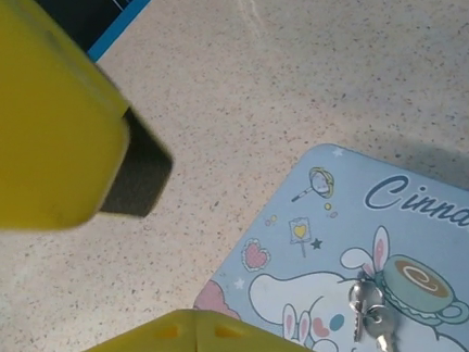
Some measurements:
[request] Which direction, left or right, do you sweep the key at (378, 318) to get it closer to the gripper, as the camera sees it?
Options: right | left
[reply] left
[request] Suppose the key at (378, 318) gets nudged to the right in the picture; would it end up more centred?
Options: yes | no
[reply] no
